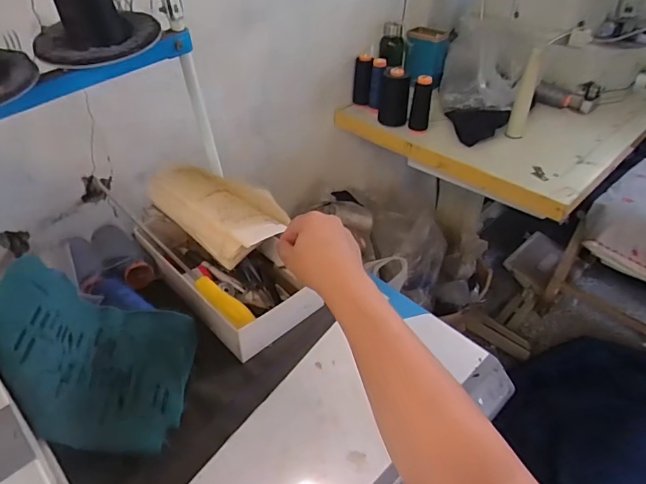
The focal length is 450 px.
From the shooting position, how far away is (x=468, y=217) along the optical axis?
119.8 centimetres

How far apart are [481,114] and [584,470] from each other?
97.0cm

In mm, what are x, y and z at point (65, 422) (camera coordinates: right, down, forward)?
(-223, 157, 393)

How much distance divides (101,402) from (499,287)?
4.590 ft

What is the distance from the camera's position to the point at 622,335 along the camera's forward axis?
1383 millimetres

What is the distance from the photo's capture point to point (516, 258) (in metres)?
1.559

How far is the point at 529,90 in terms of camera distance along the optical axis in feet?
2.924

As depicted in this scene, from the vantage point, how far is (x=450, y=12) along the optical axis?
4.019 feet

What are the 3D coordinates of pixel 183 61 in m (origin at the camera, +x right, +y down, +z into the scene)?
(-0.174, -0.225, 0.565)

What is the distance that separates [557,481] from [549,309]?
505 millimetres

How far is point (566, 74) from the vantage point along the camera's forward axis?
1.018 metres

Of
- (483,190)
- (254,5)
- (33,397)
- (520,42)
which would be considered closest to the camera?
(33,397)

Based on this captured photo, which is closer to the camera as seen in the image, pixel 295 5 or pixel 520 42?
pixel 295 5

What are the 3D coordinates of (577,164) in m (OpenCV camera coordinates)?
(0.482, -0.147, 0.858)

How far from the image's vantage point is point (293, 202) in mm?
1095

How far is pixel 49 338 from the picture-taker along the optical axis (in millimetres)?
429

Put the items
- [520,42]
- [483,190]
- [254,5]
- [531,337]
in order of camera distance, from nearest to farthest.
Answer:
[254,5]
[483,190]
[520,42]
[531,337]

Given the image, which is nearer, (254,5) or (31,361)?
(31,361)

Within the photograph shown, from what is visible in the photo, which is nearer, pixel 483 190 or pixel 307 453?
pixel 307 453

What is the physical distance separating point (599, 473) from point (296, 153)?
1.136m

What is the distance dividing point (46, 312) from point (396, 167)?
1.082 m

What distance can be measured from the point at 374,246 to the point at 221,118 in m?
0.503

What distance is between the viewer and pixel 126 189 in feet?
2.512
